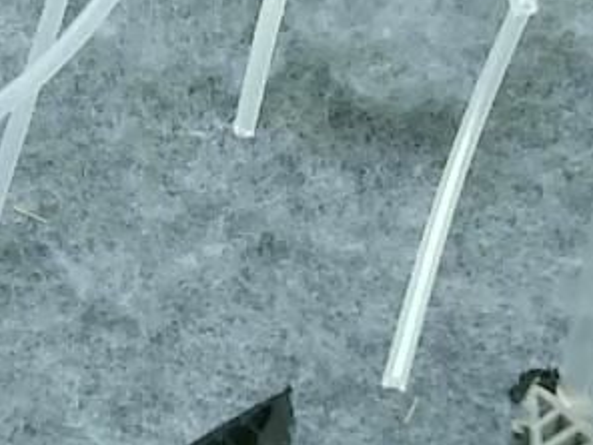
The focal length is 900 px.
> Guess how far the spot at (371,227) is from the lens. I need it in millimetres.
136 millimetres.
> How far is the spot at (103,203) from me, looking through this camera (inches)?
5.7 inches.
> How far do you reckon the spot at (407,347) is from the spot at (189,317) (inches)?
1.3 inches.
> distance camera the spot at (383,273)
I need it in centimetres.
13.5 centimetres.
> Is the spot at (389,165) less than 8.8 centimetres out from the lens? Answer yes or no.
No.
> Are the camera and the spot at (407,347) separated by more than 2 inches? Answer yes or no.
Yes.
